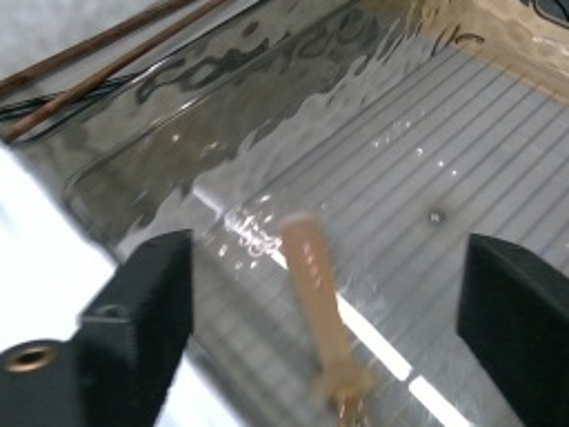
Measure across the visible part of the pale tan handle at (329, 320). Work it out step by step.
Actual size ≈ 8.6 cm
Endpoints: (305, 214), (345, 392)
Apparent size = √((345 - 305)² + (392 - 214)²) = 182 px
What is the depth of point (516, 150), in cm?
25.0
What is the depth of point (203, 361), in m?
0.205
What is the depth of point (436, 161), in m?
0.251
